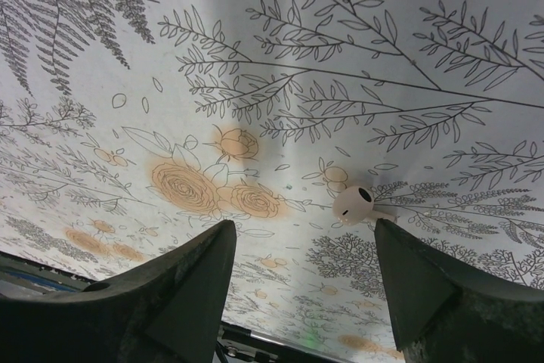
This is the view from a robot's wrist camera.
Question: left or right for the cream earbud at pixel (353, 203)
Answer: right

